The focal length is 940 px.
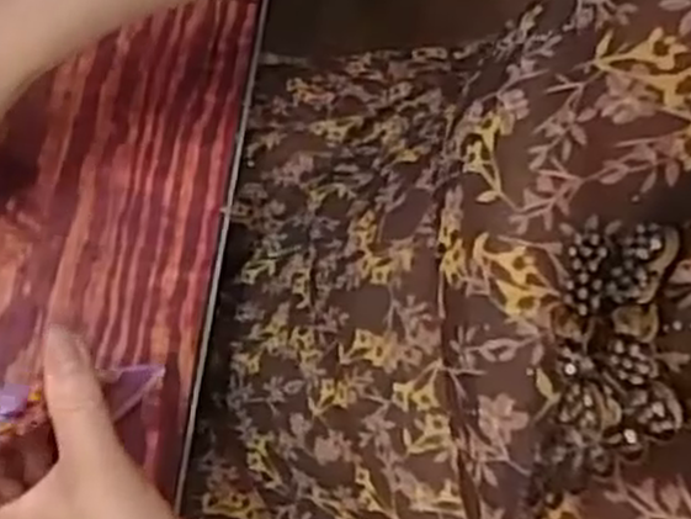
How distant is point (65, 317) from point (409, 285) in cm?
17.7

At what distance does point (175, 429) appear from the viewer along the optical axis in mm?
489

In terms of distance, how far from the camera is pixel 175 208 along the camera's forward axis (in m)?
0.51

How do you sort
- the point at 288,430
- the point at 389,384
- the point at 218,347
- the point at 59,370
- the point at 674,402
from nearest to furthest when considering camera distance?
the point at 674,402, the point at 59,370, the point at 389,384, the point at 288,430, the point at 218,347

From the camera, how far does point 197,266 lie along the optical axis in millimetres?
505

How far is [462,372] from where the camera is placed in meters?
0.31

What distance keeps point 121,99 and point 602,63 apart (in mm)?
309

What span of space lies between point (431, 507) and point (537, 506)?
0.15m

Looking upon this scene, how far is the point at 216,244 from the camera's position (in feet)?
1.67

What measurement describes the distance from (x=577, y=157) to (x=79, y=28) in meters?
0.22

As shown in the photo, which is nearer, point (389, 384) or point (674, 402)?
point (674, 402)

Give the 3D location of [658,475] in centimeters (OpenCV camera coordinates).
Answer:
(6.8, 4.8, 25.6)

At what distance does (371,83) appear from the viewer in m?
0.58

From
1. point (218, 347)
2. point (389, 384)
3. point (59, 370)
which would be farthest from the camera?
point (218, 347)

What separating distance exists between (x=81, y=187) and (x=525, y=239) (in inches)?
11.15

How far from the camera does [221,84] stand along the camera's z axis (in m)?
0.53

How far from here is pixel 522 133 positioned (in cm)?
29.3

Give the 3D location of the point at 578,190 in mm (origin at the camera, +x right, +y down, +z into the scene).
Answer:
(59, -20, 278)

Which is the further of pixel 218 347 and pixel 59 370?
pixel 218 347

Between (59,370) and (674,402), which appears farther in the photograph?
(59,370)

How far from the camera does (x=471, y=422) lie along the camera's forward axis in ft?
0.99

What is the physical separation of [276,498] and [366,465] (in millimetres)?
80

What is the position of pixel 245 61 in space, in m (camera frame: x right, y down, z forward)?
(-0.056, -0.112, 0.533)
